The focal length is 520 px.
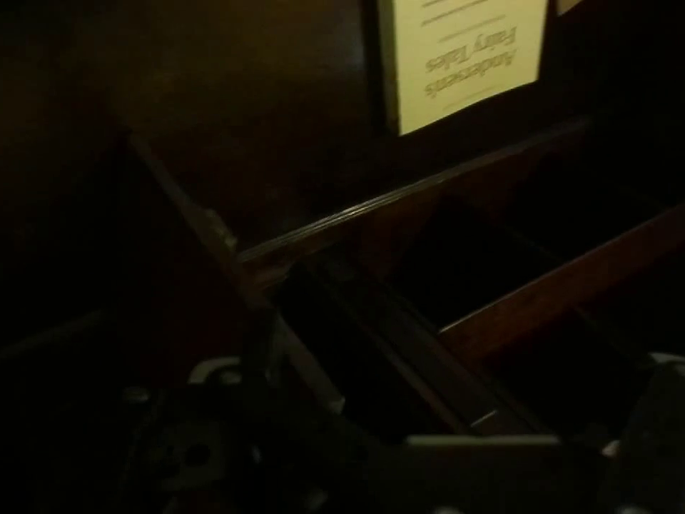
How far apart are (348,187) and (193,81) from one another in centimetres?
15.1

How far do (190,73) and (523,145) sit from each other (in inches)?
12.76

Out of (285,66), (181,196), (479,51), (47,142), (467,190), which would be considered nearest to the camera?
(181,196)

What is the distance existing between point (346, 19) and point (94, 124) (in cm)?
16.7

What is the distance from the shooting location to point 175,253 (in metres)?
0.26

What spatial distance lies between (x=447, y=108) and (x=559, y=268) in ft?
0.47

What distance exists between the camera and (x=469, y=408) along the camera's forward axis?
0.980 ft

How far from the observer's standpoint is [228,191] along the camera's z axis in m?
0.35

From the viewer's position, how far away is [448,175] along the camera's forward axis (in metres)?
0.46

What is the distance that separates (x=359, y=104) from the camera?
0.37 meters

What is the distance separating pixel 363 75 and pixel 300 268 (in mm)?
149

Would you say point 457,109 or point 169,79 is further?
point 457,109

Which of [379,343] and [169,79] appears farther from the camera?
[379,343]

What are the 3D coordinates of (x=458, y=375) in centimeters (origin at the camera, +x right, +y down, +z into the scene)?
(7.0, 7.2, 31.7)

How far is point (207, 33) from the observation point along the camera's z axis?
0.960 feet

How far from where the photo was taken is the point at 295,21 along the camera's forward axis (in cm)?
31.7

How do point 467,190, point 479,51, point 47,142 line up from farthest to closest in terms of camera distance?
point 467,190 > point 479,51 > point 47,142

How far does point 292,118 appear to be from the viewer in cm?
35.1

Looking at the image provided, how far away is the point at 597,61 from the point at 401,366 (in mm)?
355

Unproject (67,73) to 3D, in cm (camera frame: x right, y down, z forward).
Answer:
(-14.1, -9.4, 26.5)

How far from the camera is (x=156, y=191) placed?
0.27 meters

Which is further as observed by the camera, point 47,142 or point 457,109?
point 457,109

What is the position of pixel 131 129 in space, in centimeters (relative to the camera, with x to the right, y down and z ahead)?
(-12.1, -7.3, 29.7)
